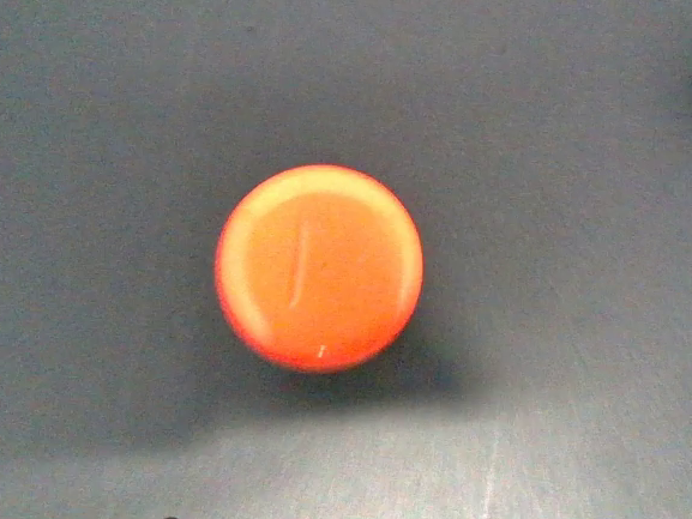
the surface at [233, 339] distance from lens - 14 cm
the surface at [537, 438] depth (from camera) - 14 cm
straight-line distance the surface at [537, 438] to the surface at [554, 173] - 7 cm
the surface at [287, 22] depth (from camera) - 14 cm
